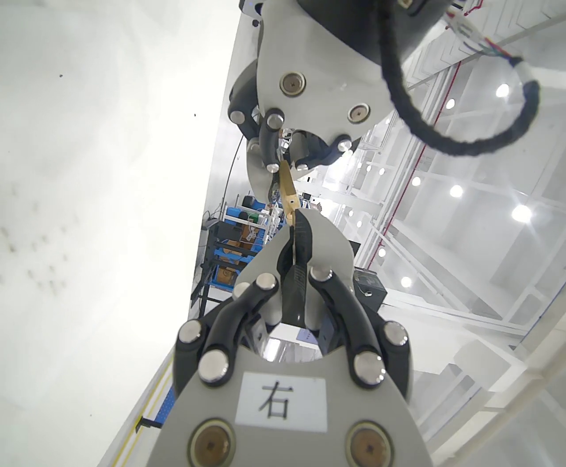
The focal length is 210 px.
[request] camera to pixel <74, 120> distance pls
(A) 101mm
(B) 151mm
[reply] B
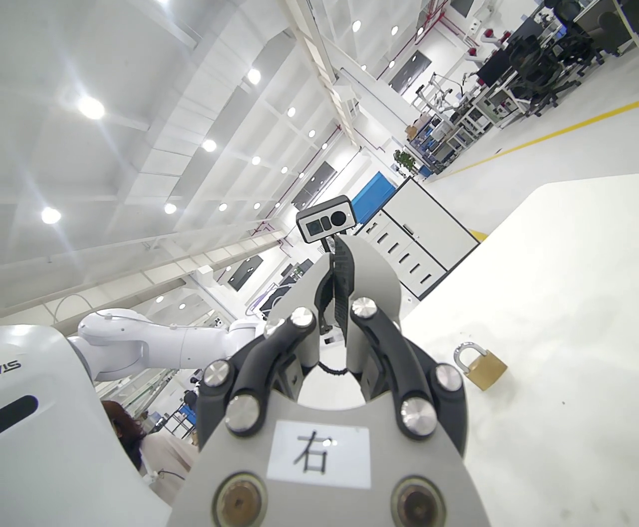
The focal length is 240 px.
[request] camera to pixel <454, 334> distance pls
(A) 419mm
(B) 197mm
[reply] A
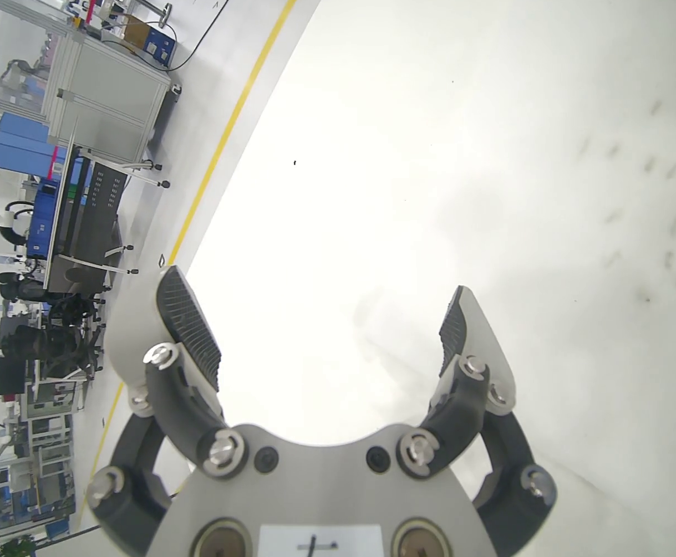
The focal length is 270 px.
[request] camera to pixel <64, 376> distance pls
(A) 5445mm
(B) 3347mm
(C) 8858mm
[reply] B
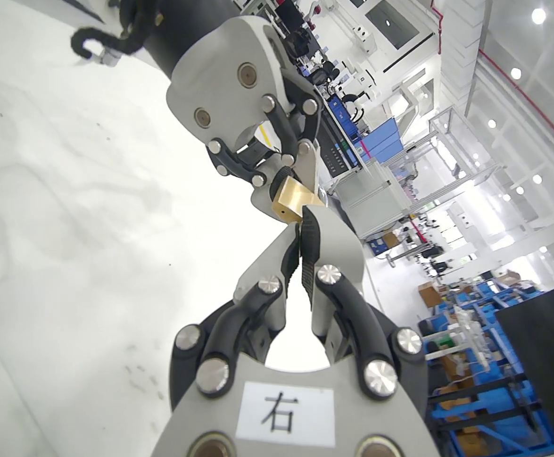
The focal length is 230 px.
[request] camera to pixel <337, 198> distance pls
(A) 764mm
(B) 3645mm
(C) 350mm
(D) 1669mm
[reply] B
